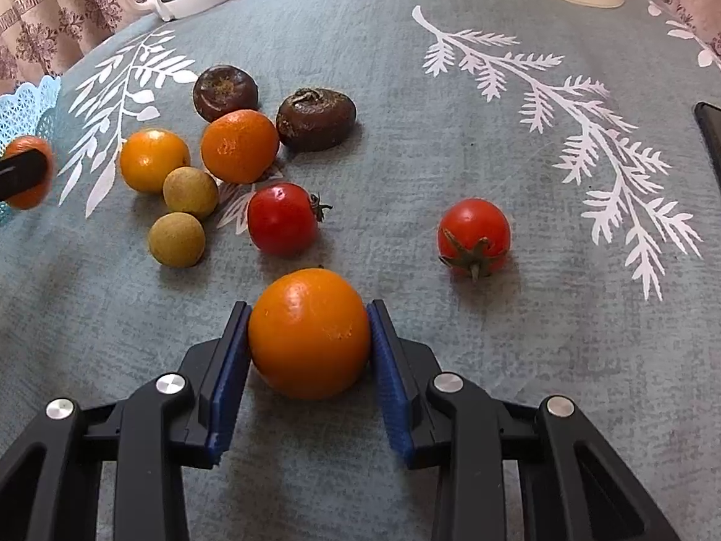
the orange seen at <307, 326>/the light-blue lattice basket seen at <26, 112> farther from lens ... The light-blue lattice basket.
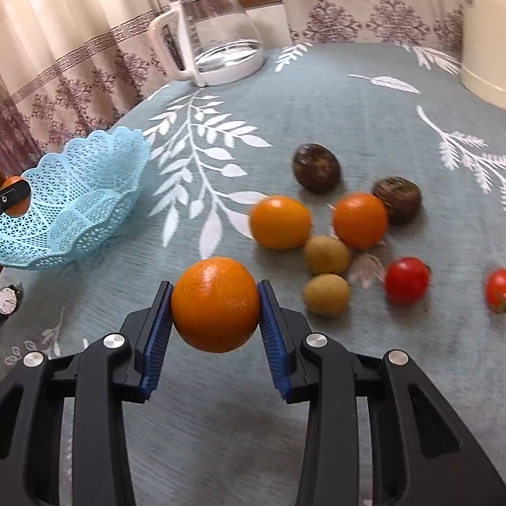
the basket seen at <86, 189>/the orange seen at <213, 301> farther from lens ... The basket.
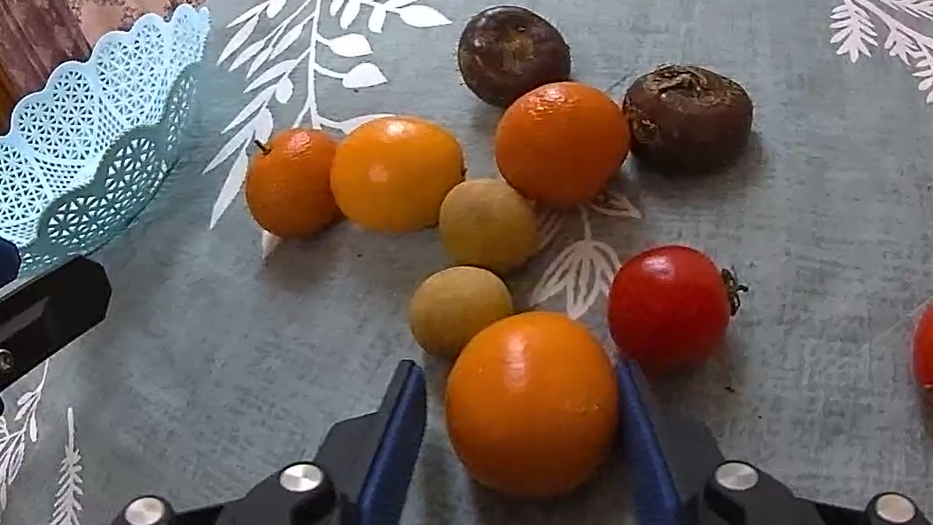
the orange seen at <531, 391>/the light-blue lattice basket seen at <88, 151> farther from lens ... The light-blue lattice basket.
